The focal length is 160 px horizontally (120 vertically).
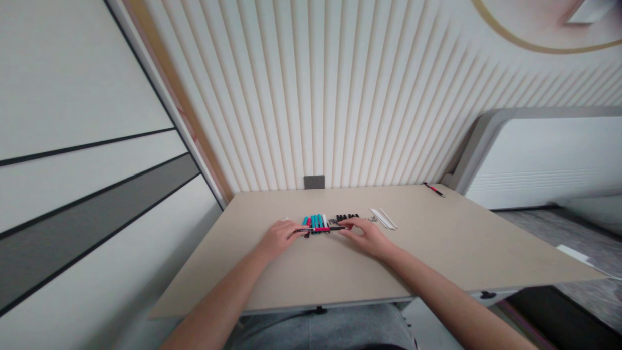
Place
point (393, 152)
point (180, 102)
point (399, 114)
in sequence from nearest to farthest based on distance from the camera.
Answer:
point (180, 102) < point (399, 114) < point (393, 152)

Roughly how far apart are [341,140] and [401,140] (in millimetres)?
236

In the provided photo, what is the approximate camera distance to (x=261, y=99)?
461 millimetres

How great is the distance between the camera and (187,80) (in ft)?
1.37

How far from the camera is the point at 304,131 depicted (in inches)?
21.15

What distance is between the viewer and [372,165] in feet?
2.16

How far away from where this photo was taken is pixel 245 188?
2.271 ft

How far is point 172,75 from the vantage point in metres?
0.41

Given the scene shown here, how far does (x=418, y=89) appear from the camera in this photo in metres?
0.47

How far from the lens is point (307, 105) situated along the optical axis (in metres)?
0.48

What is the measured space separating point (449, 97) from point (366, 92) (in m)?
0.28

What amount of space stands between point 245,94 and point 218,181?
17.65 inches

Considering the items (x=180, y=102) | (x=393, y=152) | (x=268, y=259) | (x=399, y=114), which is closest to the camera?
(x=268, y=259)

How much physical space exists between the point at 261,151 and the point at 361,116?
1.250 ft

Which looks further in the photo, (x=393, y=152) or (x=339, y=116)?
(x=393, y=152)

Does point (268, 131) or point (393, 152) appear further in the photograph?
point (393, 152)

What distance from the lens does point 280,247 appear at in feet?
1.22

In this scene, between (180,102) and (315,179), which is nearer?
(180,102)

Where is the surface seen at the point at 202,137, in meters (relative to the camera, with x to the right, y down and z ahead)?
(-0.361, -0.165, 0.531)

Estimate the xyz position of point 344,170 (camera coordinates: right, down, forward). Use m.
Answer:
(0.140, -0.028, 0.661)

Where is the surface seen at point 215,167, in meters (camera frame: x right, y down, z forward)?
(-0.365, -0.038, 0.618)

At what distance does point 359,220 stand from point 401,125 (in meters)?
0.46

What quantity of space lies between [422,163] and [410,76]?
433 millimetres
